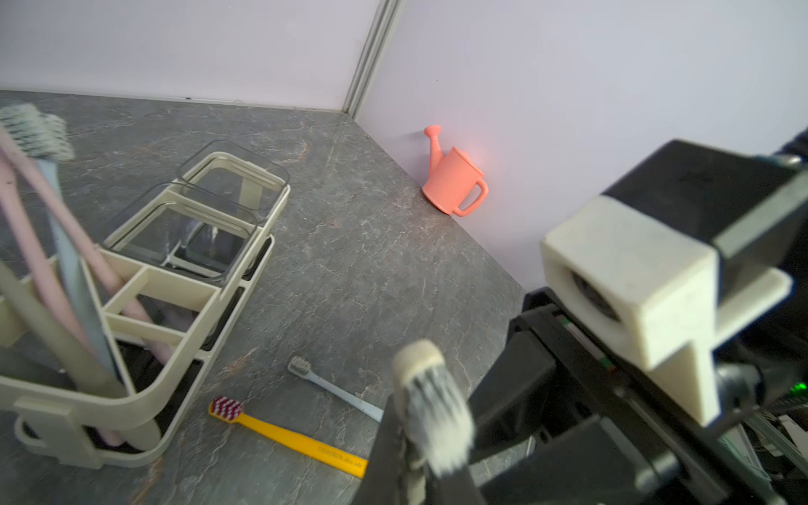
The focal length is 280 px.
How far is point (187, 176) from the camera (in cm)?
24.9
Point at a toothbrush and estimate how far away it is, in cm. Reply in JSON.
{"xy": [299, 365], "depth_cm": 28.0}
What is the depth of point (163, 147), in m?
0.382
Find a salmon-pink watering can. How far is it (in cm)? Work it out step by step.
Location: (455, 174)
Opposite edges: (424, 194), (466, 153)
Apparent size = √((466 − 424)² + (194 − 153)²) = 59 px
Physical size ≈ 12.5 cm
Distance from the camera = focal length × physical size ÷ apparent size = 280 × 12.5 ÷ 59 = 59.3 cm
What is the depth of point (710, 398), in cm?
8.3
